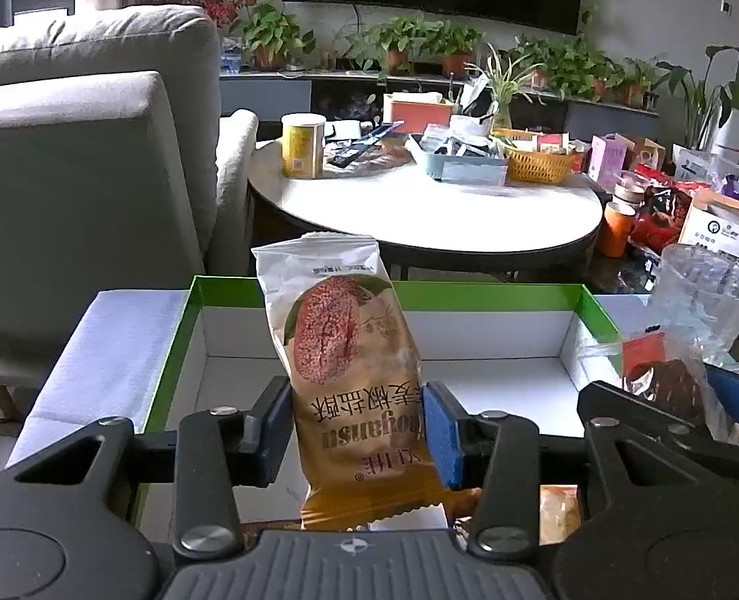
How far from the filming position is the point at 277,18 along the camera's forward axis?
6.768 feet

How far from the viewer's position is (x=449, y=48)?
2.28 metres

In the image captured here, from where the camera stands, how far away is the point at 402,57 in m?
2.26

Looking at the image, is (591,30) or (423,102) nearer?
(423,102)

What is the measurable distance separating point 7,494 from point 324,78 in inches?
95.89

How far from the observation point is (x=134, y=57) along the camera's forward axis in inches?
18.77

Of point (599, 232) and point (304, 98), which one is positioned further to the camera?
point (304, 98)

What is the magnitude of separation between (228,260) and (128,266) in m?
0.23

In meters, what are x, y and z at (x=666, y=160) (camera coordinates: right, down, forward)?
(1.900, -0.863, 2.741)

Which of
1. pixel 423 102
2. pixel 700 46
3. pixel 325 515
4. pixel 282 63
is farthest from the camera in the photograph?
pixel 700 46

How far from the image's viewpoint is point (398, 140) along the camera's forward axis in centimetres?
112.0

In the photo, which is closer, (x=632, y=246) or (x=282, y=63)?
(x=632, y=246)

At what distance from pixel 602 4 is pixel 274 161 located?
8.008 ft

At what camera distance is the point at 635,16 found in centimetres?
237.0

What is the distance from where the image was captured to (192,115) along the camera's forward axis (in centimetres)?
56.4

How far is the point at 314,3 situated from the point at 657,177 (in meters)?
1.93

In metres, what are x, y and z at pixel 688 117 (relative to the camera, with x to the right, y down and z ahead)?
(2.062, -1.135, 2.627)

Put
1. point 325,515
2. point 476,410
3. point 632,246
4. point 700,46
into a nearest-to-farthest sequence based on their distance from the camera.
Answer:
point 325,515, point 476,410, point 632,246, point 700,46

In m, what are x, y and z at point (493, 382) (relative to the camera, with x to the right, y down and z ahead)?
(0.091, 0.061, 0.360)

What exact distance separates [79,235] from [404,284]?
0.45 meters

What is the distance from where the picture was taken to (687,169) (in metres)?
2.44

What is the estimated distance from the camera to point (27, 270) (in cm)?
59.8

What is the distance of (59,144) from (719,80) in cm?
372.1
